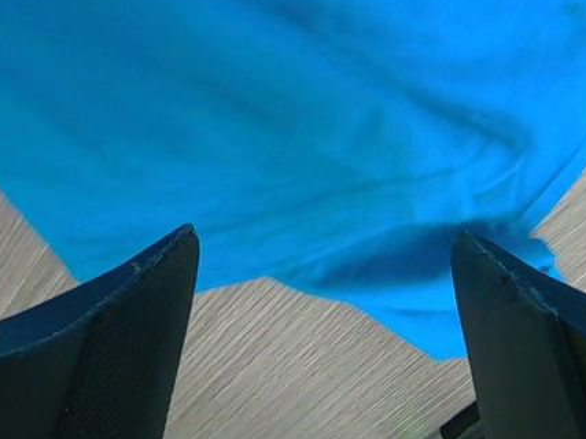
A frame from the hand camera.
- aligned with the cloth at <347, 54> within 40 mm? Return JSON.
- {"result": true}
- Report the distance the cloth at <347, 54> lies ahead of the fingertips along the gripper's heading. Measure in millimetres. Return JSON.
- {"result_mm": 52}
